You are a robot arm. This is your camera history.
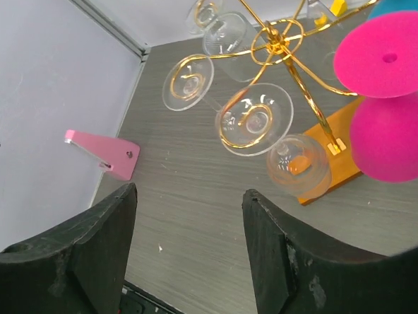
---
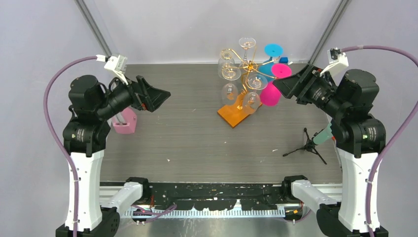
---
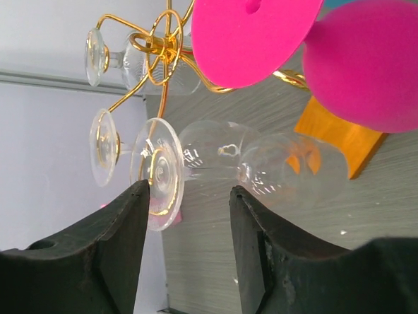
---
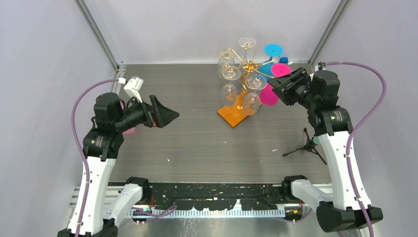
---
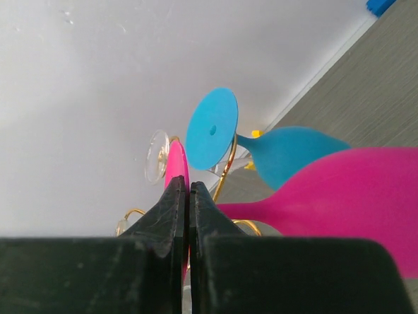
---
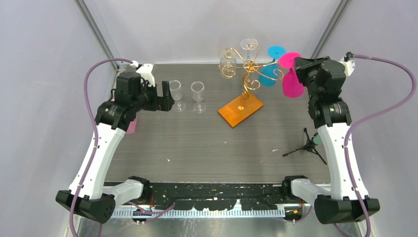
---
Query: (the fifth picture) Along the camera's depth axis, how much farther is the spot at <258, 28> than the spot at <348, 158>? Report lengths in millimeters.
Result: 368 millimeters
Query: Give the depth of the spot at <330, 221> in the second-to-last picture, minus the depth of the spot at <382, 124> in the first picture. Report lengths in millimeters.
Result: -121 millimeters
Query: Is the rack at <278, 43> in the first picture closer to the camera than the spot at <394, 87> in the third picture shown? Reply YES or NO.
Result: NO
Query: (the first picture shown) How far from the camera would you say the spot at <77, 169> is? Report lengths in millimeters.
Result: 952 millimeters
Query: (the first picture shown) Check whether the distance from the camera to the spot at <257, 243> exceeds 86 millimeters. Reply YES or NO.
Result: YES
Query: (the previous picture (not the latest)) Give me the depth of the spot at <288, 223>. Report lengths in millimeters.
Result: 170 millimeters
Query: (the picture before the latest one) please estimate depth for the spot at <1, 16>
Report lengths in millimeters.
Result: 441 millimeters
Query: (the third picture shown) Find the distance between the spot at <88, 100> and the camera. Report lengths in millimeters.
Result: 967 millimeters
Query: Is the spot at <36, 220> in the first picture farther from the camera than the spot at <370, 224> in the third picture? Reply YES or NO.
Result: YES
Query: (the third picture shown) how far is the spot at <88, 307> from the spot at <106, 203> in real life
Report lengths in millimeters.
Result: 916 millimeters
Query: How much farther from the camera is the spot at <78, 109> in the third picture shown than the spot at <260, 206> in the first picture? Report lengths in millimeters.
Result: 831 millimeters
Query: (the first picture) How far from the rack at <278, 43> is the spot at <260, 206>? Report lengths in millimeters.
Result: 245 millimeters
